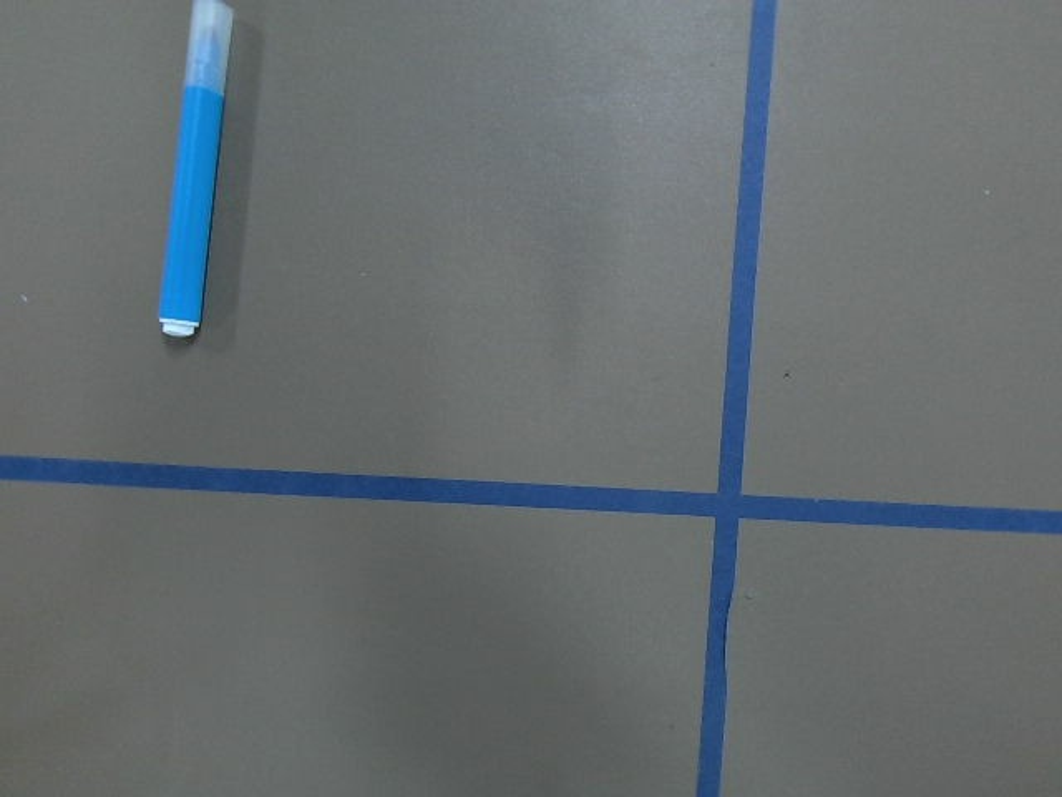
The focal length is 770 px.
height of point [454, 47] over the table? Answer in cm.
0.0 centimetres

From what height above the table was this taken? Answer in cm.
32.0 centimetres

